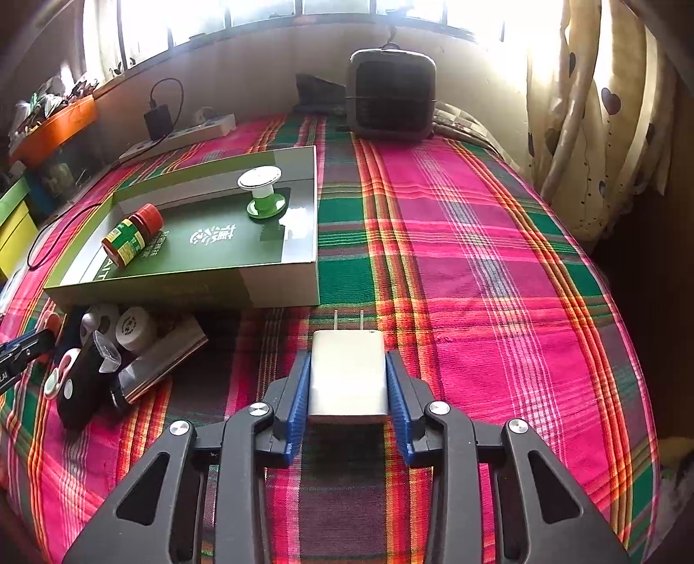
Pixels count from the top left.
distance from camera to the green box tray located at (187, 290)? Close to 129 mm.
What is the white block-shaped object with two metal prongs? It is a plug-in power adapter.
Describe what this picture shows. A gripper with blue-padded jaws holds a white plug adapter over a table with a colorful plaid cloth, with a shallow green box holding a small bottle and a knob-like object, assorted small items nearby, and a window and curtain behind.
